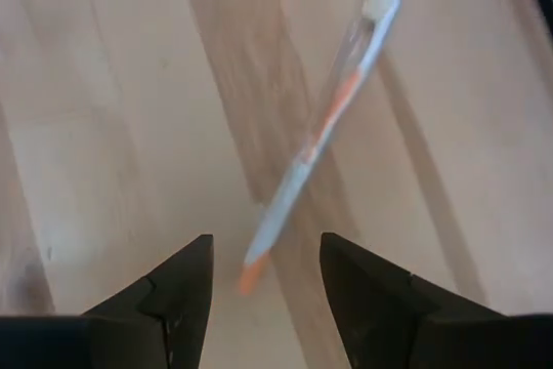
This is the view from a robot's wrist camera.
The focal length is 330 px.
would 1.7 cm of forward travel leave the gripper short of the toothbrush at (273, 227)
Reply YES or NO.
YES
